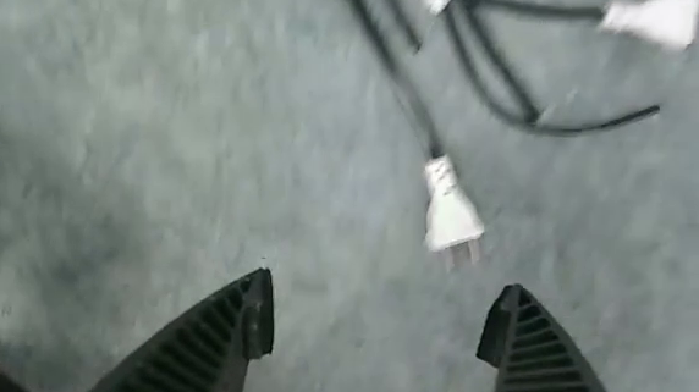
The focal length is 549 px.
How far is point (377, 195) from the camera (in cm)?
25.2
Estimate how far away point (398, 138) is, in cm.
24.7
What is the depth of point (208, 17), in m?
0.231
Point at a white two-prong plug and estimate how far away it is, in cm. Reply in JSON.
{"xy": [451, 219], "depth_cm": 25.6}
